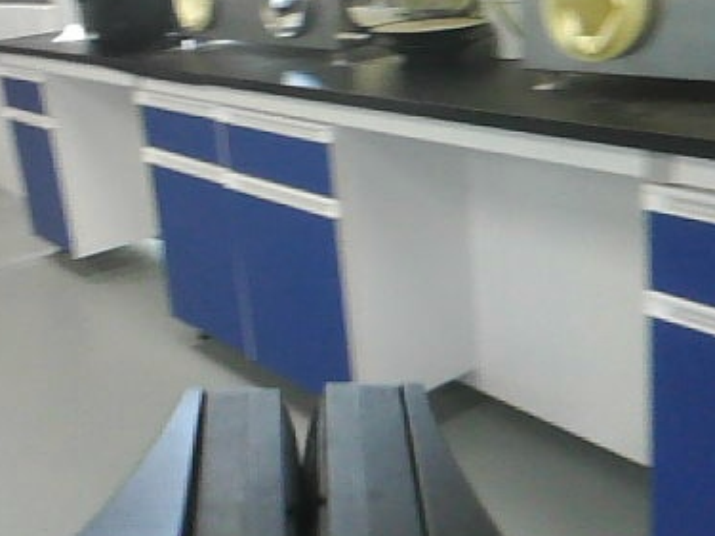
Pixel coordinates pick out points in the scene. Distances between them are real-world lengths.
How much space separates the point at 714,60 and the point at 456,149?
716mm

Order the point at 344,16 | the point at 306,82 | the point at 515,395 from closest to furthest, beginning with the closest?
1. the point at 306,82
2. the point at 344,16
3. the point at 515,395

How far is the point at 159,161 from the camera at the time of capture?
2.283 metres

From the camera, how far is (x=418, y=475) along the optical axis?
10.1 cm

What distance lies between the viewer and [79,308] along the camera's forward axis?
109.57 inches

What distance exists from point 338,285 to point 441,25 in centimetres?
53.2

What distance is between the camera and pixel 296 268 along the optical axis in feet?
6.366

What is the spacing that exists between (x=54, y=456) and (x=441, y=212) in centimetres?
96.3

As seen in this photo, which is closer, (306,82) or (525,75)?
(525,75)

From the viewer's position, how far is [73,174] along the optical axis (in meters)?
2.890

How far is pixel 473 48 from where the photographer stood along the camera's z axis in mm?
1784

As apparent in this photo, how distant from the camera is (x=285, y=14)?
1969mm

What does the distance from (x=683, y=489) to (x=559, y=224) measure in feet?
1.986

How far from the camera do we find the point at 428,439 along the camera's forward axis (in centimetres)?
10.7

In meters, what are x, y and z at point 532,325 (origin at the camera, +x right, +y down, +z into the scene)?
(0.353, 0.114, 1.943)

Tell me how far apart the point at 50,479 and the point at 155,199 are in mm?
764

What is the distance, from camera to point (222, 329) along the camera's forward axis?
228.9 cm

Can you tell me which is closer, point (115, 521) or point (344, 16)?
point (115, 521)

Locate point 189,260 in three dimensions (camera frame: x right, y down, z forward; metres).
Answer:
(-0.416, -0.019, 2.322)

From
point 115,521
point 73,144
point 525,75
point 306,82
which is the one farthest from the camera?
point 73,144

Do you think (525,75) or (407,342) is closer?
(525,75)

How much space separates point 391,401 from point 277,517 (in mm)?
24

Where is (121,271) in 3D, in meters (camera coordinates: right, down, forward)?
(-0.776, 0.013, 3.068)
